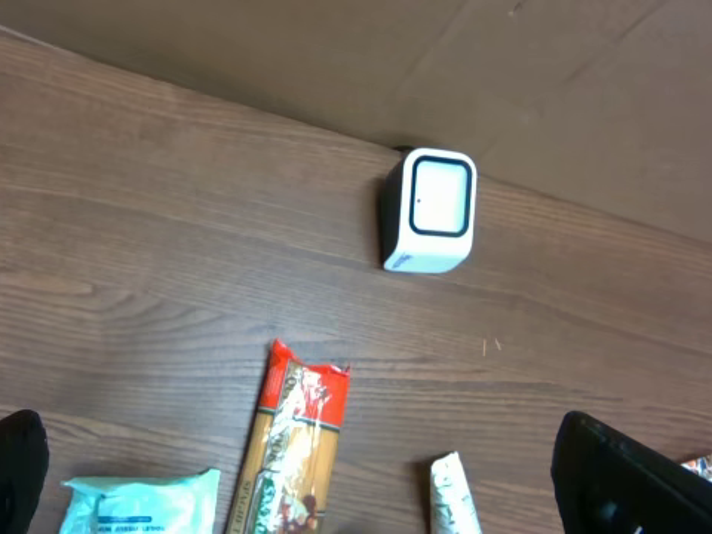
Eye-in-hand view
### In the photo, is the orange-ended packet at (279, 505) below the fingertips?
yes

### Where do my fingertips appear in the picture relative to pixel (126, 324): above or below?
below

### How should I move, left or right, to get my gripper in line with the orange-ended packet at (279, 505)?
left

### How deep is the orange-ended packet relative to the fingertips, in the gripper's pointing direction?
~22.1 cm

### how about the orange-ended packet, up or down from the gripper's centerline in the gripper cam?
down

